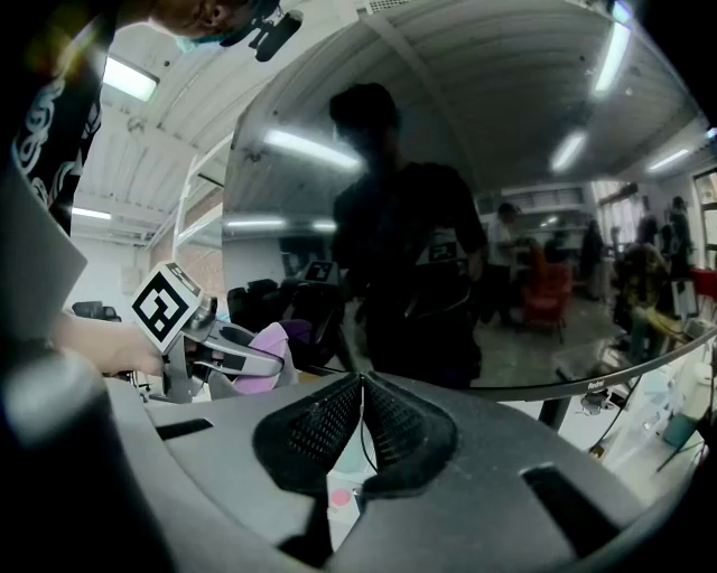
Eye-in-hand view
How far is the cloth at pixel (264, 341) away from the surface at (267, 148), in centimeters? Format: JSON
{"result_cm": 32.7}

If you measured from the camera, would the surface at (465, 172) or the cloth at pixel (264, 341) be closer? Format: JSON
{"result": "surface at (465, 172)"}

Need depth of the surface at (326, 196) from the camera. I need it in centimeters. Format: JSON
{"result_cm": 18.1}

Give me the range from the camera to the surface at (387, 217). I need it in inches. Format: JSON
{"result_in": 6.0}

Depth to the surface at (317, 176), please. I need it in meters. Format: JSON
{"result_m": 0.183}

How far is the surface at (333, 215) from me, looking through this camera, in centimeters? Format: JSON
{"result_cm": 18.0}

